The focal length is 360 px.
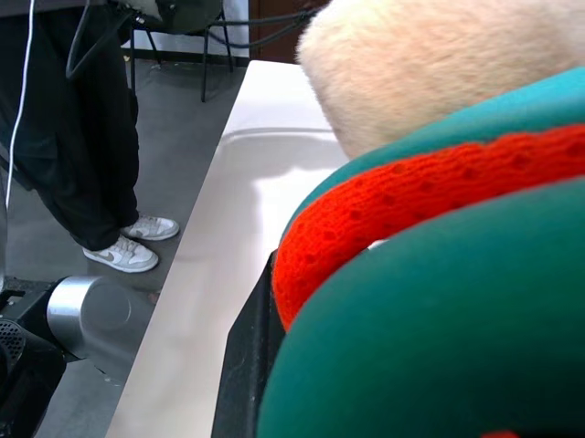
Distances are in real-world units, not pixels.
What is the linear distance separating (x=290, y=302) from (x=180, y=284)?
0.276 metres

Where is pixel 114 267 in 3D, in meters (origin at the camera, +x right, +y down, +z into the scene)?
(-0.509, 0.145, 1.051)

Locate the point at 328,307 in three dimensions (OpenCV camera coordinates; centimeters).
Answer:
(0.7, 1.5, 5.8)

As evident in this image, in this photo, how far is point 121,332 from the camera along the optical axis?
410 millimetres

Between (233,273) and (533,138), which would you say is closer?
(533,138)

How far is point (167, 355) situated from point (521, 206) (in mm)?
276

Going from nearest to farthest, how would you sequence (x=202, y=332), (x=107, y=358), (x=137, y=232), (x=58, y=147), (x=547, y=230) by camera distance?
1. (x=547, y=230)
2. (x=202, y=332)
3. (x=107, y=358)
4. (x=58, y=147)
5. (x=137, y=232)

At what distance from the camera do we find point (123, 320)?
0.413m

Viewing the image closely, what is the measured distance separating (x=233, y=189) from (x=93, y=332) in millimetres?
211

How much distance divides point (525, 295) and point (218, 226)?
0.329 meters

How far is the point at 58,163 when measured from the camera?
817mm

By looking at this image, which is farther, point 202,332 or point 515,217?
point 202,332

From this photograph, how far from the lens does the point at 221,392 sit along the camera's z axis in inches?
2.67

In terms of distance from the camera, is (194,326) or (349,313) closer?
(349,313)

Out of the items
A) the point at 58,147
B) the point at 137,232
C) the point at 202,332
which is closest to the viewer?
the point at 202,332

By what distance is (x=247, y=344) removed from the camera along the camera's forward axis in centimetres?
6.7

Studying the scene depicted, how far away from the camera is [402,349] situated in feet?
0.182

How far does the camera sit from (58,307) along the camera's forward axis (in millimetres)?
362

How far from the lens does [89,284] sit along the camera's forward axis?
0.378 m

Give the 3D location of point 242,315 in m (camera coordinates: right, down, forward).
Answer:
(-0.009, 0.020, 0.075)

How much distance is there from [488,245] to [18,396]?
35.9 cm

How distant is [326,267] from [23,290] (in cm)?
43.2

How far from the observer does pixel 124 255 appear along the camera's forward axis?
1044mm
